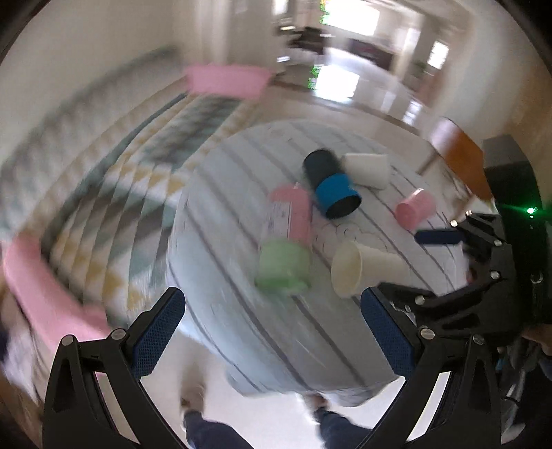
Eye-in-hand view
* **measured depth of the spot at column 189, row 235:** 0.29m
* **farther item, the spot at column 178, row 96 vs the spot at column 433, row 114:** The spot at column 433, row 114
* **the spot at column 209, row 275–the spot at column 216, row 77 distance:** 1.41m
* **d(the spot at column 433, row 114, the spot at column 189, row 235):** 3.06m
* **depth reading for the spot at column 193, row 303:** 0.25m
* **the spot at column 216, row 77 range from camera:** 1.13m
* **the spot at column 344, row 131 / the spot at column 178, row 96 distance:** 1.26m
